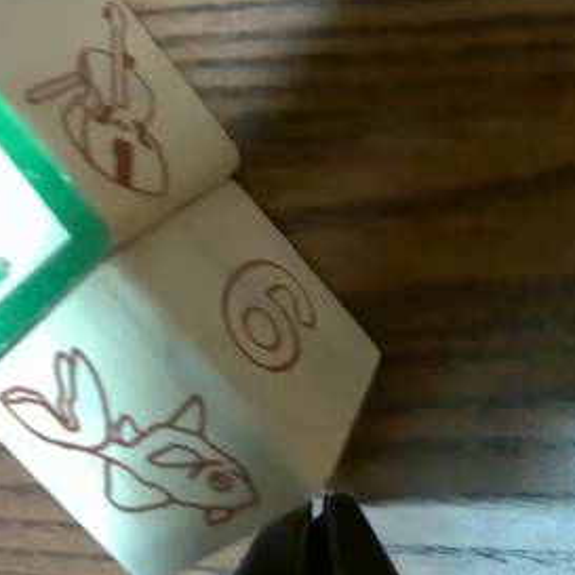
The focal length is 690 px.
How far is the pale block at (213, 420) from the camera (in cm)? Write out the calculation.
Actual span ≈ 2.7 cm
Edge pixels: (86, 277), (291, 507)
Apparent span = √((291 − 86)² + (507 − 277)²) = 308 px
Depth = focal length × actual span ÷ apparent span = 690 × 2.7 ÷ 308 = 6.0 cm
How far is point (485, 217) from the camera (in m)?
0.08
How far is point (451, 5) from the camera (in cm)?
7.4
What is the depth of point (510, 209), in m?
0.08
